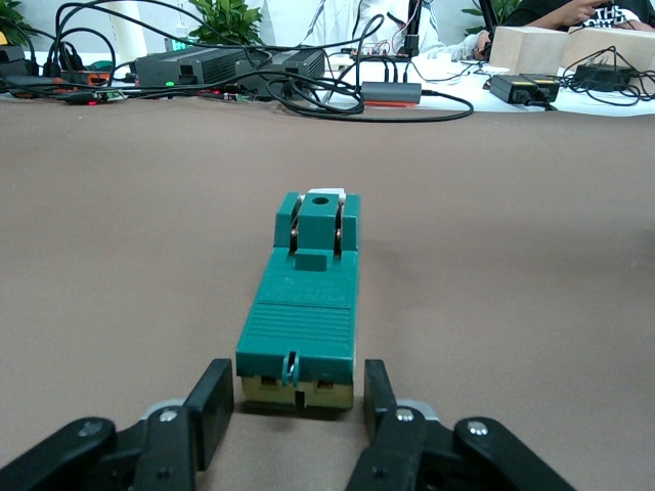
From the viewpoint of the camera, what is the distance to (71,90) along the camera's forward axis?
651mm

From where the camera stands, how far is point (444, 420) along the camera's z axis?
5.92 inches

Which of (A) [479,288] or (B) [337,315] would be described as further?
(A) [479,288]

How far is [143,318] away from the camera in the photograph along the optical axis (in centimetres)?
19.8

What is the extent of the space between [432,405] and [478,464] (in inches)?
2.33

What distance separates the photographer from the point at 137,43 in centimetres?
91.3

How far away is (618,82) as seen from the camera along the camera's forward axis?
70.8 cm

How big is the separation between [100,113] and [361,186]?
0.443 meters

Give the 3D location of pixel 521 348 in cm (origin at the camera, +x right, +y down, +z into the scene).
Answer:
(8.8, 4.5, 18.2)

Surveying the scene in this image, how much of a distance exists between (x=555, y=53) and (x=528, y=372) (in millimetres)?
948

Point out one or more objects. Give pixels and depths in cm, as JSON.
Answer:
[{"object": "load switch", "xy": [302, 307], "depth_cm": 16.2}]

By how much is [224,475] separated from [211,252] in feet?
0.478

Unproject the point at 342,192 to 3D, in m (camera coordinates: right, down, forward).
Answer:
(0.007, -0.033, 0.230)

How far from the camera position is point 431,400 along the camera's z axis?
15.8 cm

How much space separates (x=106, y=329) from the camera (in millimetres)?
191

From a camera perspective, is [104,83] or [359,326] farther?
[104,83]

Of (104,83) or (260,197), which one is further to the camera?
(104,83)

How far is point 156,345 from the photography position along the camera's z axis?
7.21 inches
